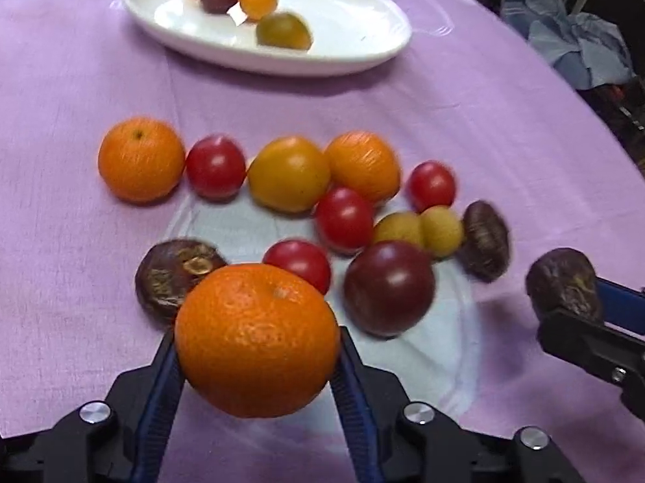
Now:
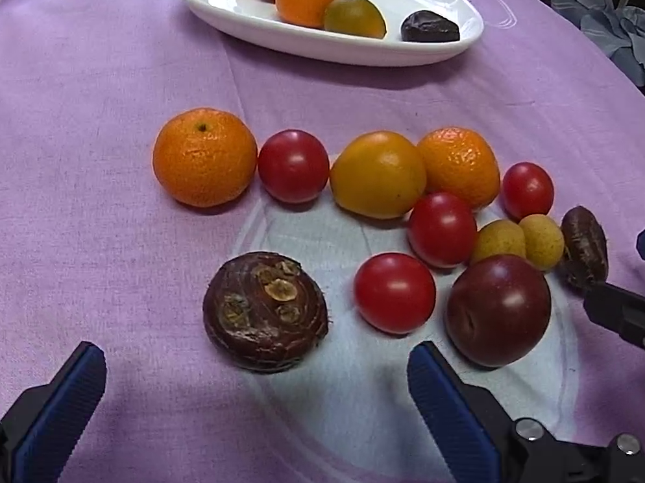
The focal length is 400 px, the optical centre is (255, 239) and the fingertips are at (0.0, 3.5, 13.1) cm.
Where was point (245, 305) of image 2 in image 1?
[167, 276]
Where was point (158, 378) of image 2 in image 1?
[101, 342]
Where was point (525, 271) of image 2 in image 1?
[411, 254]
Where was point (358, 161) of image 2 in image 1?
[269, 162]
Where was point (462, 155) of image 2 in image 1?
[363, 155]
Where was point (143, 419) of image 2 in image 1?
[88, 376]
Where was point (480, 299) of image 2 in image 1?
[367, 278]
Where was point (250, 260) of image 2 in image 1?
[174, 244]
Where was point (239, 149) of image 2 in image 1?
[168, 153]
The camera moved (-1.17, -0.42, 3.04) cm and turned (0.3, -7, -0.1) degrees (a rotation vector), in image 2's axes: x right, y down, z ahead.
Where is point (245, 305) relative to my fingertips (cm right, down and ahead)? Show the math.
Same point in image 1: (167, 276)
Lens distortion: too large to triangulate
Depth by eye ≈ 12.1 cm
Right of the camera = (x - centre x) · depth / focal length = (245 - 255) · 12.1 / 400 = -0.3 cm
Down from the camera = (y - centre y) · depth / focal length = (305 - 239) · 12.1 / 400 = 2.0 cm
From the fingertips = (right, down, depth) - fingertips = (-0.3, 2.0, 12.1) - (0.0, 3.5, 13.1) = (-0.3, -1.5, -1.0) cm
Between the fingers? maybe
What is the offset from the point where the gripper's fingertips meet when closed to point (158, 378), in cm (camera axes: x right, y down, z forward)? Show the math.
Same point in image 1: (101, 342)
Lens distortion: large, but it mostly cancels out here
With the camera's turn undone = (101, 342) rotated by (-0.3, 7, 0.1) degrees = (155, 340)
Shift in y = 340 - 378 = -38 px
Pixels from centre = 340 - 239 = 101 px
Depth = (focal length · move down - pixels from centre · move ahead) / shift = (400 · (-0.42) - 101 · 3.04) / (-38) = (-168 - 307.04) / (-38) = -475.04 / (-38) = 12.5 cm
Right of the camera ≈ -3.2 cm
Down from the camera ≈ 4.6 cm
From the fingertips = (right, down, depth) - fingertips = (-3.2, 4.6, 12.5) - (0.0, 3.5, 13.1) = (-3.2, 1.1, -0.6) cm
Between the fingers? maybe
